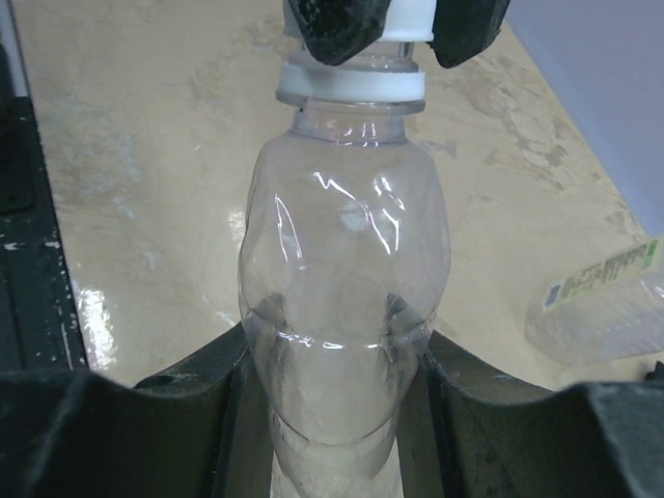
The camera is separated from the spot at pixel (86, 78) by 43.8 cm.
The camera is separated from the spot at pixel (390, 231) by 8.2 cm.
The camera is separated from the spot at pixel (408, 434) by 9.5 cm.
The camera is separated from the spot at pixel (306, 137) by 8.3 cm.
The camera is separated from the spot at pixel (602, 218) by 56.6 cm.
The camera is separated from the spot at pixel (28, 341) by 32.9 cm.
